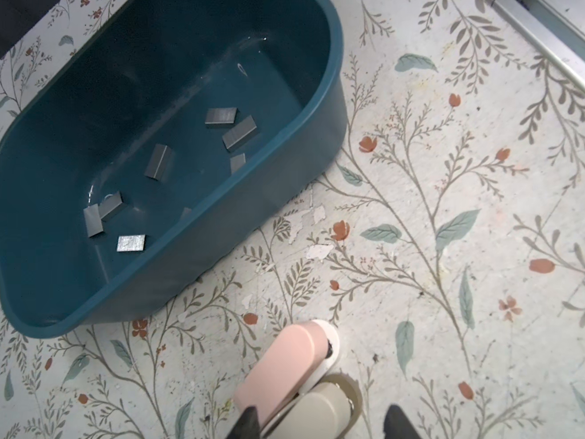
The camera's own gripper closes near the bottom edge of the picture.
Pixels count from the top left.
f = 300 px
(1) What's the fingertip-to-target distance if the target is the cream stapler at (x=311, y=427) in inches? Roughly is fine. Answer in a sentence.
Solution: Right now, the cream stapler at (x=311, y=427) is 2 inches from the gripper tips.
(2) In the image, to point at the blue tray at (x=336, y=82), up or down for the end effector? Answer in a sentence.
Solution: To point straight at the blue tray at (x=336, y=82), the robot's hand shifts in its camera picture up.
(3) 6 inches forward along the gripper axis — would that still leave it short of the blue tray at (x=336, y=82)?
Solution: no
